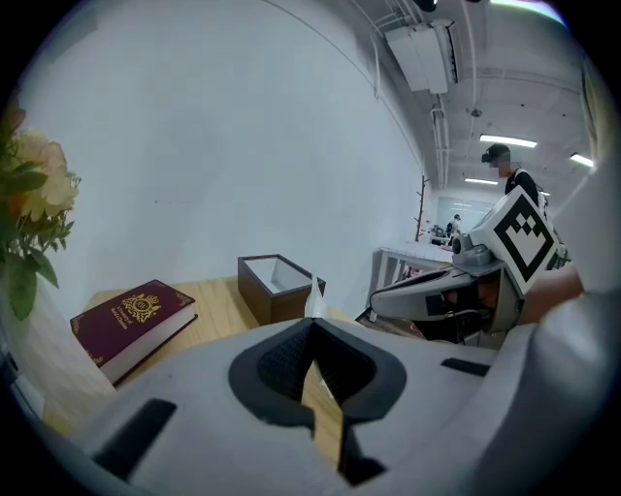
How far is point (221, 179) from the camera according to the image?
364mm

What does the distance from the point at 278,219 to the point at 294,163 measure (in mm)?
228

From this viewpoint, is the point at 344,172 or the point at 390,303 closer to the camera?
the point at 390,303

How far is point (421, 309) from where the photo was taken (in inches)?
4.18

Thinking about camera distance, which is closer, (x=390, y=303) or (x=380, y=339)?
(x=380, y=339)

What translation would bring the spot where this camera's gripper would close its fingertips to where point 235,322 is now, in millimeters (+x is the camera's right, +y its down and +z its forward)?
(-159, 98, 150)

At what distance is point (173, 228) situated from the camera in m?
0.302

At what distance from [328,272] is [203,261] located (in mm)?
586

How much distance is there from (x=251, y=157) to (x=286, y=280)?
1.308ft

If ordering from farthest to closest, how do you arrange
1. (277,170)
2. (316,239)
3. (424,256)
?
(424,256), (316,239), (277,170)

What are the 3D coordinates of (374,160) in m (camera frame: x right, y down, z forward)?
(0.462, -0.631, 0.918)

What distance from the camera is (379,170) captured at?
997 millimetres

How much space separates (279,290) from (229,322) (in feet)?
0.553

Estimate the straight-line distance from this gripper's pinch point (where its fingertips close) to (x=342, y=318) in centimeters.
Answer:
25.6

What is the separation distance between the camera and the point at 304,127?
1.655 ft

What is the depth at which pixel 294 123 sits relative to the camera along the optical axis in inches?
18.62

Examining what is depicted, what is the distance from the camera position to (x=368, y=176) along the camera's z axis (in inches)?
35.09

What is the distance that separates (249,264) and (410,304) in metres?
0.358

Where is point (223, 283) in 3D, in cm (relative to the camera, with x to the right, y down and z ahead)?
(-25.5, 10.6, 39.1)

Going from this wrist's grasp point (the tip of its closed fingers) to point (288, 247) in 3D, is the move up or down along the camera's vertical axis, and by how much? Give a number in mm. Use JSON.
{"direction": "up", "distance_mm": 54}

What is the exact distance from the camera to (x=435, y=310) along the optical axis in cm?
9.6

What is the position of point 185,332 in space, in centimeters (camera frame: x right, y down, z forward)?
(-22.6, 15.6, 19.7)

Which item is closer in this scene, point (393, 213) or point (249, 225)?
point (249, 225)

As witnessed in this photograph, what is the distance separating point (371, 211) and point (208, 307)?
104.2 cm

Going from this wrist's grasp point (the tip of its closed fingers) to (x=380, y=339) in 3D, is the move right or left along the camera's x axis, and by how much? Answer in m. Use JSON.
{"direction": "right", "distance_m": 0.028}

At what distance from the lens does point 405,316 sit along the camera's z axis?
0.119 m

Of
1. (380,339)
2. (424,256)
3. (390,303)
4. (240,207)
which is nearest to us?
(380,339)
